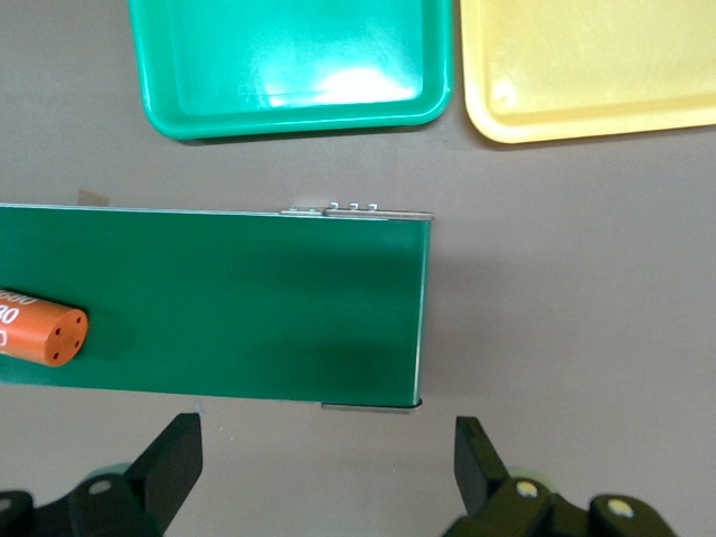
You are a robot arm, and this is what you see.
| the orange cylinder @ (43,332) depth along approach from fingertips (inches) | 5.8 |
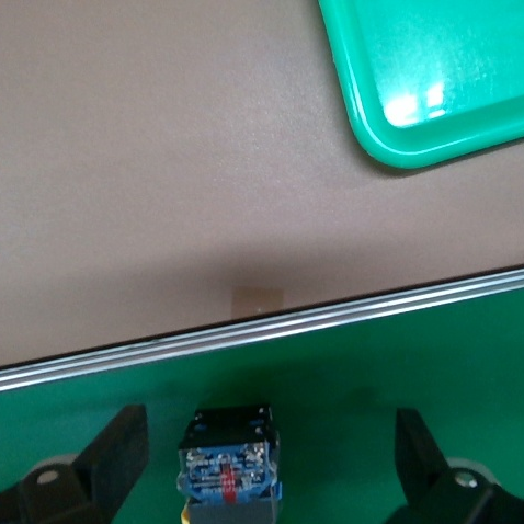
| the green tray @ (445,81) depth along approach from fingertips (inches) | 3.1 |
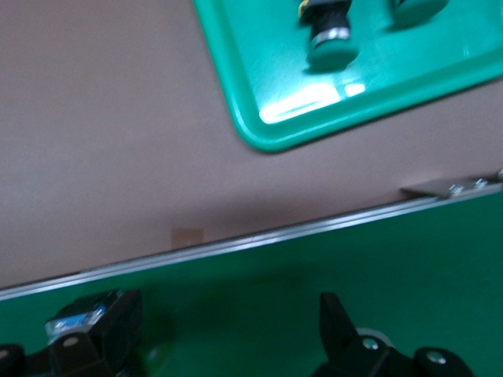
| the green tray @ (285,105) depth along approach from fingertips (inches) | 4.1 |
